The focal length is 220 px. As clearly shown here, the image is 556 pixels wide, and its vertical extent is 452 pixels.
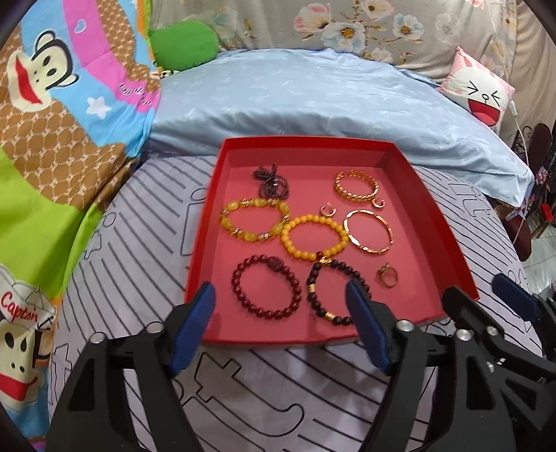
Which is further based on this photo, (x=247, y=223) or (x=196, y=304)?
(x=247, y=223)

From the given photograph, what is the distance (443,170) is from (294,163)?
37.6cm

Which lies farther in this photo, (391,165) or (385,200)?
(391,165)

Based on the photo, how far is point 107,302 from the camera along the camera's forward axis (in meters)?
0.17

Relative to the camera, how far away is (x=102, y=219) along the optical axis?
0.25 m

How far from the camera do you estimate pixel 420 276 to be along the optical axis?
194 mm

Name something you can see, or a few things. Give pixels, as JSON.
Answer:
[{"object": "monkey quilt", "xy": [46, 142]}]

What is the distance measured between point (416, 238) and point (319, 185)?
0.14m

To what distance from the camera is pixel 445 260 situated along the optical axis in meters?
0.17

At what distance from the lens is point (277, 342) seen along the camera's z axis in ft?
0.40

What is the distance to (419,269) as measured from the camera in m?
0.20

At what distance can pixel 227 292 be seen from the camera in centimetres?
18.9

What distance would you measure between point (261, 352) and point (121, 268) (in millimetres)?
177

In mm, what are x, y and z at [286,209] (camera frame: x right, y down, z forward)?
(10, -19, 246)

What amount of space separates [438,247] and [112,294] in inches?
13.89

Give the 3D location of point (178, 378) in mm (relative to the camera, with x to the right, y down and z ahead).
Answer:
(-83, 128, 137)

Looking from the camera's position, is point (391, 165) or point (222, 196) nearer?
point (222, 196)

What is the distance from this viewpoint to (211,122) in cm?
36.0
